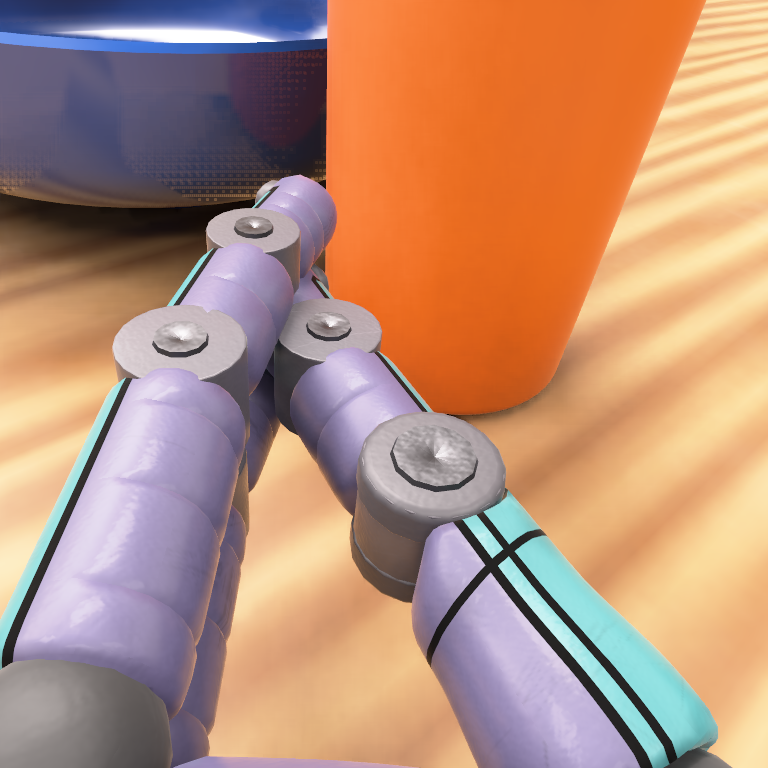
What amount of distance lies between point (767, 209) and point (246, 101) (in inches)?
8.04

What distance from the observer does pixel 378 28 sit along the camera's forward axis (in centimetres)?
10.6

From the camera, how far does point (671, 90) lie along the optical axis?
0.36 metres

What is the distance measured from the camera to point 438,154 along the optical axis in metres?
0.11

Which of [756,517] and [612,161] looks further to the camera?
[756,517]

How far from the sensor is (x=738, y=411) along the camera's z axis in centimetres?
16.3

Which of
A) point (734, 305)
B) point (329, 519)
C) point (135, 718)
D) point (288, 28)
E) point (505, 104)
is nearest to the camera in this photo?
point (135, 718)

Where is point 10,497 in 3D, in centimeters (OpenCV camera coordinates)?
(-6.7, 2.0, 12.3)

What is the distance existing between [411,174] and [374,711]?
0.278 ft

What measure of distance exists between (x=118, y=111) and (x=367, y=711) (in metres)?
0.12

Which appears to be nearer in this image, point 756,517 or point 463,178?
point 463,178

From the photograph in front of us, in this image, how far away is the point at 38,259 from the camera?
0.18m

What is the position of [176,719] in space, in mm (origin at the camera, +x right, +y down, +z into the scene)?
(-16, 26, 53)

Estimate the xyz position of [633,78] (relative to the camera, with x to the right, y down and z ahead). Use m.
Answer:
(0.038, -0.047, 0.106)

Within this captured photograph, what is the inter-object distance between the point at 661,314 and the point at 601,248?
67mm

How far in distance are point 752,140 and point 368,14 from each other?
27.6cm

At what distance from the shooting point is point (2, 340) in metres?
0.15

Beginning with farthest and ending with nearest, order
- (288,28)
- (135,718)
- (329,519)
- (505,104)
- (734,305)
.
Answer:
(288,28), (734,305), (329,519), (505,104), (135,718)

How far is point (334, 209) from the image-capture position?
0.301ft

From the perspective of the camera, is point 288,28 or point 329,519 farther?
point 288,28

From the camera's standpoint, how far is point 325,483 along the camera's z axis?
0.437 feet

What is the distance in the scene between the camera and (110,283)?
0.579ft
